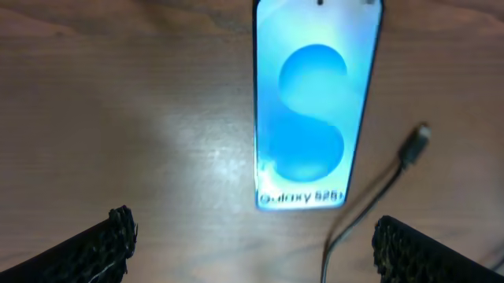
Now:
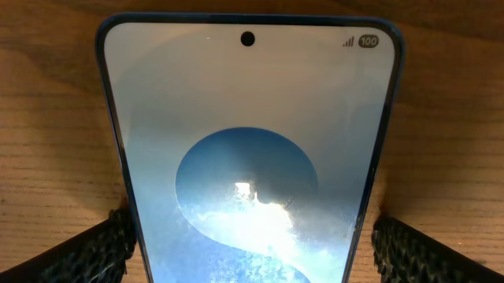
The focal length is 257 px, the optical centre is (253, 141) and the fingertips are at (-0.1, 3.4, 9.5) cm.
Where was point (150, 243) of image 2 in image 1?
[258, 117]
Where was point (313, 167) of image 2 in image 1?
[345, 63]
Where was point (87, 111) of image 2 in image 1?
[235, 42]
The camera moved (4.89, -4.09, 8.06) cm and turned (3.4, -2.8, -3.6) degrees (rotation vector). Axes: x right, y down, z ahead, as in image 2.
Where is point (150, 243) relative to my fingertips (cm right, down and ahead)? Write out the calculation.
Match in image 1: (258, 117)
Lens distortion: small
With the camera's turn undone = (258, 117) rotated by (-3.4, 2.8, 3.6) degrees = (272, 133)
Shift in x = 272 - 150 = 122 px
Pixels from centre = 272 - 253 = 19 px
Depth = (focal length · move right - pixels from centre · move ahead) / shift = (257 · 4.89 - 19 · 8.06) / 122 = (1256.73 - 153.14) / 122 = 1103.59 / 122 = 9.0 cm
Right of the camera = (x - centre x) · depth / focal length = (150 - 253) · 9.0 / 257 = -3.6 cm
Down from the camera = (y - centre y) · depth / focal length = (243 - 141) · 9.0 / 257 = 3.6 cm
Offset = (right, down, depth) - fingertips = (-3.6, 3.6, 9.0) - (-0.1, 3.4, 9.5) = (-3.5, 0.2, -0.5) cm
Between the fingers? maybe
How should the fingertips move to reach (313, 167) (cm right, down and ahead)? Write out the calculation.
Match in image 1: (345, 63)
Lens distortion: small
With the camera's turn undone = (345, 63) rotated by (-3.4, 2.8, 3.6) degrees = (362, 84)
Shift in y = 84 - 167 = -83 px
Pixels from centre = 84 - 141 = -57 px
Depth = (focal length · move down - pixels from centre · move ahead) / shift = (257 · (-4.09) - (-57) · 8.06) / (-83) = (-1051.13 - (-459.42)) / (-83) = -591.71 / (-83) = 7.1 cm
Right of the camera = (x - centre x) · depth / focal length = (313 - 253) · 7.1 / 257 = 1.7 cm
Down from the camera = (y - centre y) · depth / focal length = (167 - 141) · 7.1 / 257 = 0.7 cm
Offset = (right, down, depth) - fingertips = (1.7, 0.7, 7.1) - (-0.1, 3.4, 9.5) = (1.8, -2.7, -2.4) cm
Between the fingers? no
